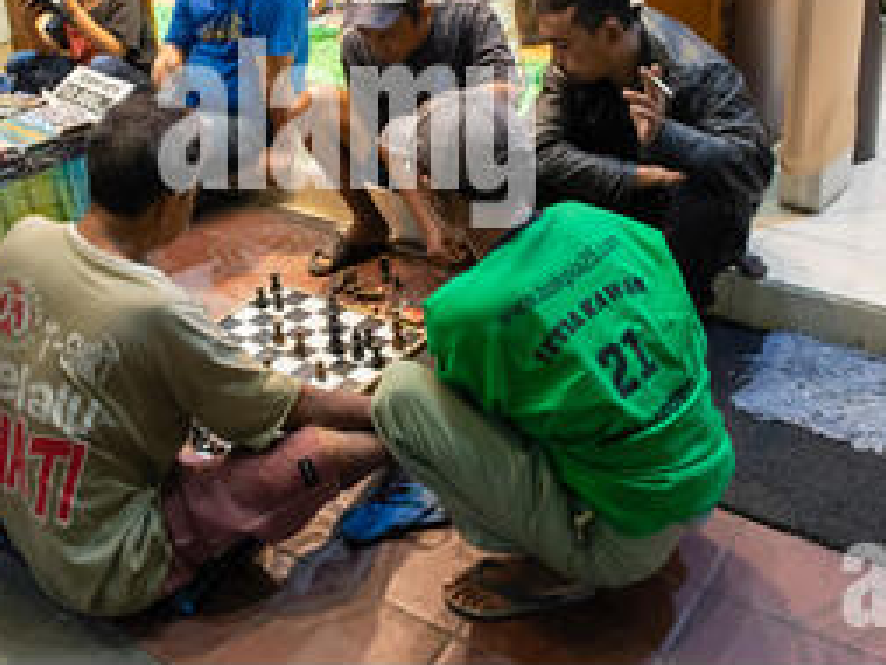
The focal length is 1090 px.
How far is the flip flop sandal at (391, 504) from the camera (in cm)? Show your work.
Edge pixels: (334, 532), (440, 504)
True span ≈ 24.0 cm
Span in the image = sqrt((440 - 334)^2 + (532 - 504)^2) = 110 px
Distance from the camera = focal length * true span / span in the image = 1090 * 24.0 / 110 = 237.8 cm
